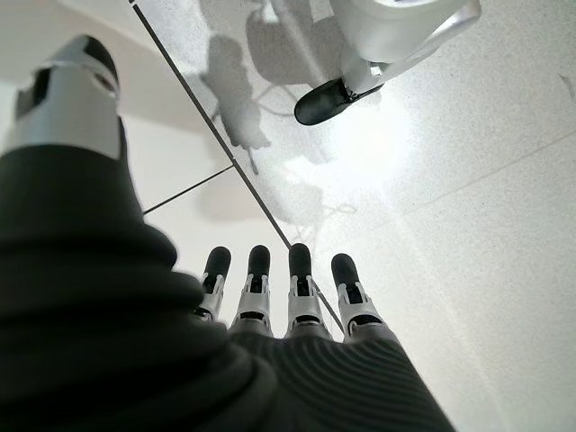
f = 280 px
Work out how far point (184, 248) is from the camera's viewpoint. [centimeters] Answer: Estimated at 30 cm.
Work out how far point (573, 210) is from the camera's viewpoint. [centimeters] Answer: Estimated at 60 cm.
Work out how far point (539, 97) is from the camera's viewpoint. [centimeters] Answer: Estimated at 55 cm.
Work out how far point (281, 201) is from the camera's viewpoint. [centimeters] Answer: Estimated at 66 cm.
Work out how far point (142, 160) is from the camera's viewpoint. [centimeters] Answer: Estimated at 31 cm.
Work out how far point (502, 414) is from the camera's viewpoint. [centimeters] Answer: Estimated at 69 cm.
